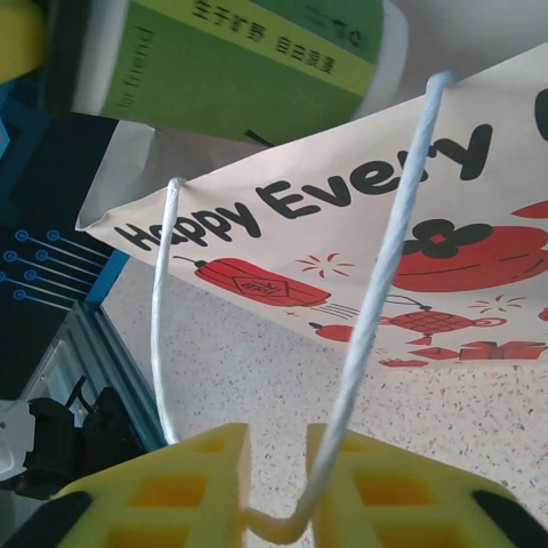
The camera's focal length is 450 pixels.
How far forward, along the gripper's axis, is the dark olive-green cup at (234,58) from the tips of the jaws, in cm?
The forward distance from the fingertips along the gripper's pointing direction to the dark olive-green cup at (234,58) is 7.9 centimeters.
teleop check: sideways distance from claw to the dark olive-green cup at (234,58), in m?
Laterally, the dark olive-green cup at (234,58) lies away from the gripper tips by 0.013 meters to the left.
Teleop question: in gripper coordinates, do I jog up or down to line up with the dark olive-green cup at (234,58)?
In the gripper frame, pointing straight at the dark olive-green cup at (234,58) requires the gripper to move up.
